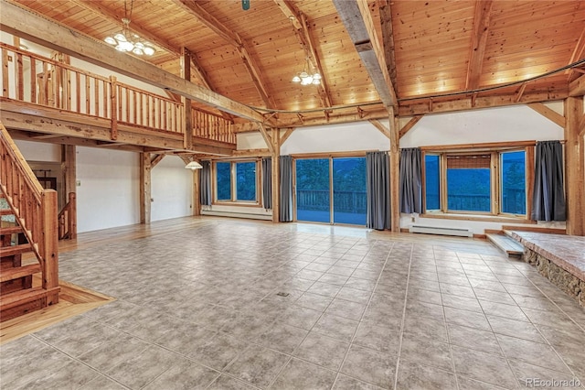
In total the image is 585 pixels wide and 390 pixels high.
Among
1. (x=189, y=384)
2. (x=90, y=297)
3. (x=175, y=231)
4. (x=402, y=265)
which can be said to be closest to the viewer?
(x=189, y=384)

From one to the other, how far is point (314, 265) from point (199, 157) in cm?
741

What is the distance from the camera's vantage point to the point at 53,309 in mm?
2779

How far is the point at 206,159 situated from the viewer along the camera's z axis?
33.8 ft

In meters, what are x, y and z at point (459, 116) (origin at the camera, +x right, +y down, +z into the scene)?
(4.06, -1.90, 6.42)

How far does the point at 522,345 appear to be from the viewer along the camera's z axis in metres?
2.15

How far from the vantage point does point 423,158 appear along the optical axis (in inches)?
269

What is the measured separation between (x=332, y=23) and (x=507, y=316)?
5.89 metres

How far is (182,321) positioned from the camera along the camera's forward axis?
8.33ft

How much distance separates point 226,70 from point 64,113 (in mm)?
4211

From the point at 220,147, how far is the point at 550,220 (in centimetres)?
871

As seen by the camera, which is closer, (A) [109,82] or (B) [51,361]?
(B) [51,361]

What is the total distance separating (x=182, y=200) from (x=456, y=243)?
9.08m

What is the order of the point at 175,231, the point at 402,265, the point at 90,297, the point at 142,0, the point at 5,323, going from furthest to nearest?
the point at 175,231
the point at 142,0
the point at 402,265
the point at 90,297
the point at 5,323

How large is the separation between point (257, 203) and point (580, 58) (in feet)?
28.0

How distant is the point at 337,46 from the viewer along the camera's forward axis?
609 centimetres

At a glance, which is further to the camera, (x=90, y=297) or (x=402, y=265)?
(x=402, y=265)

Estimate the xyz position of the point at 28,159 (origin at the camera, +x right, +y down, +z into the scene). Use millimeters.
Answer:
(-6156, -821, 6164)

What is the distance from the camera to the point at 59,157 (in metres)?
6.71

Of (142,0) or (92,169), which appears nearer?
(142,0)

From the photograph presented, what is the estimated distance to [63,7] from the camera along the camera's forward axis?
566 centimetres

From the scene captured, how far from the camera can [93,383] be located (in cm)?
174

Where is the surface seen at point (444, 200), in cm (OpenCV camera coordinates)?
(403, 13, 700)
